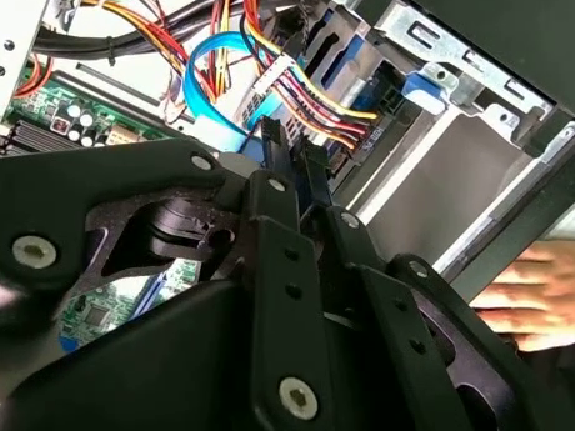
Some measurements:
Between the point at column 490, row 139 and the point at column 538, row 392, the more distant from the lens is the point at column 490, row 139.
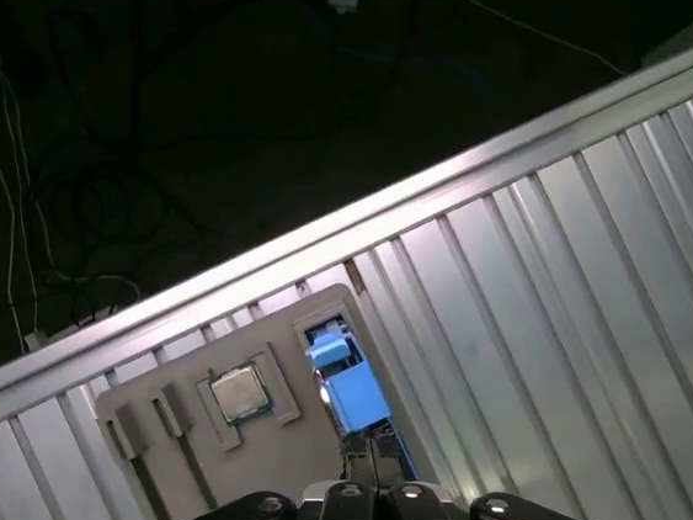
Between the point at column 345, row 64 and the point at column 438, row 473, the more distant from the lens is the point at column 345, row 64.
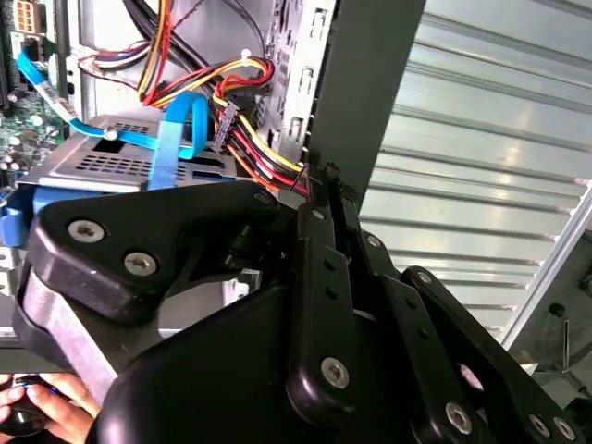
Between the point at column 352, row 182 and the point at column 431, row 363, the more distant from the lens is the point at column 352, row 182.
